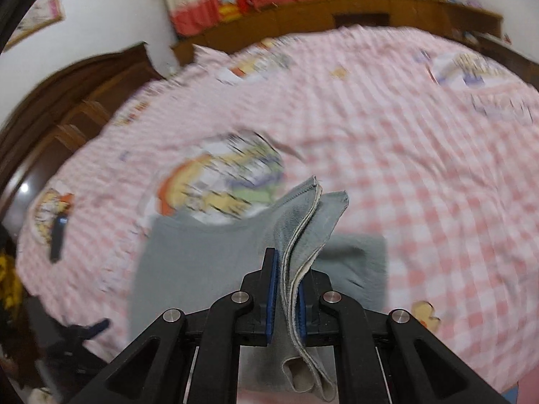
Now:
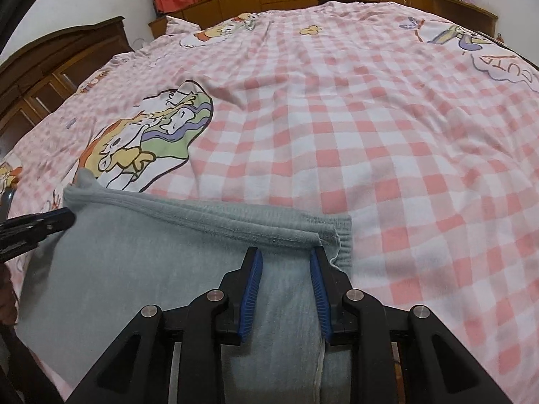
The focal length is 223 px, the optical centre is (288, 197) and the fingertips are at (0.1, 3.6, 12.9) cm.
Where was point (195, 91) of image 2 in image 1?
[256, 140]
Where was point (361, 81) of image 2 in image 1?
[386, 137]
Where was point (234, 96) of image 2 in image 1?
[296, 151]
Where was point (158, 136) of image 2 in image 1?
[242, 184]
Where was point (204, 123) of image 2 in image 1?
[279, 175]
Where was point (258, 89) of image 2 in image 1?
[313, 145]
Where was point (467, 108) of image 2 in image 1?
[462, 152]
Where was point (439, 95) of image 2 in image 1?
[442, 144]
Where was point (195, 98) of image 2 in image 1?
[261, 149]
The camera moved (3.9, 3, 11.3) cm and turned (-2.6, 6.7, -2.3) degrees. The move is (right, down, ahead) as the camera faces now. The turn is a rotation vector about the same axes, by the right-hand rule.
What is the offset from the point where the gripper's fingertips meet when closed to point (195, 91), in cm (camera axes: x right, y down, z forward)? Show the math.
Match in image 1: (256, 140)
Lens distortion: too large to triangulate
Depth by eye ≈ 27.1 cm
Right of the camera ≈ -13.3 cm
Down from the camera ≈ -15.0 cm
From the fingertips = (right, down, depth) - fingertips = (-13.3, -15.0, 27.1) - (0.1, 3.6, 12.9) = (-13.4, -18.6, 14.2) cm
If I closed now, would that point be between the fingertips? no
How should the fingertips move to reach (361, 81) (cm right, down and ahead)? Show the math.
Match in image 1: (386, 137)
Lens distortion: too large to triangulate
Depth by eye ≈ 23.1 cm
Right of the camera ≈ 8.7 cm
Down from the camera ≈ -13.9 cm
From the fingertips = (right, down, depth) - fingertips = (8.7, -13.9, 23.1) - (0.1, 3.6, 12.9) = (8.6, -17.5, 10.2) cm
If I closed now, would that point be between the fingertips? no
